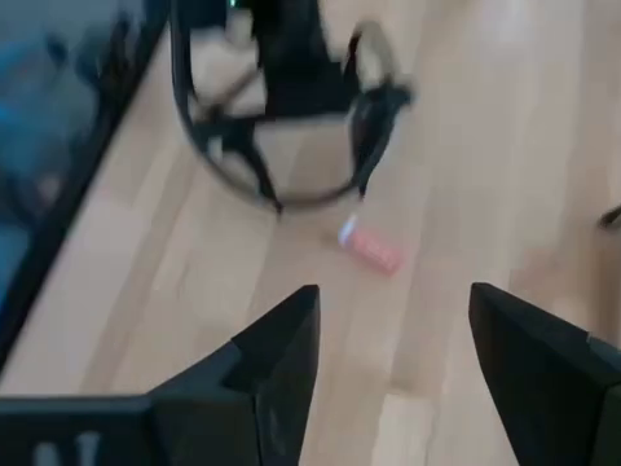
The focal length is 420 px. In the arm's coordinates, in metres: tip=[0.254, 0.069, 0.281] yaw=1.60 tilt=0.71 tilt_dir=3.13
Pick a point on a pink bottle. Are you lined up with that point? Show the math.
Pink bottle: pixel (360, 241)
Going straight down, the gripper lands at: (354, 357)
Offset right in the image ≈ 0.005 m
Offset up in the image ≈ 0.111 m
Image right, in the arm's axes = (cos(yaw), sin(yaw)) = (cos(1.60), sin(1.60)) = (-0.029, 1.000)
Image up, in the arm's axes = (-sin(yaw), cos(yaw)) = (-1.000, -0.029)
Move = offset right × image right + offset up × image up = 0.005 × (-0.029, 1.000) + 0.111 × (-1.000, -0.029) = (-0.111, 0.002) m
New position = tip + move = (0.254, 0.069) + (-0.111, 0.002) = (0.143, 0.071) m
Distance to move = √((-0.111)² + 0.002²) = 0.111 m
Lined up (within 0.02 m)? 0.111 ≥ 0.02, so no
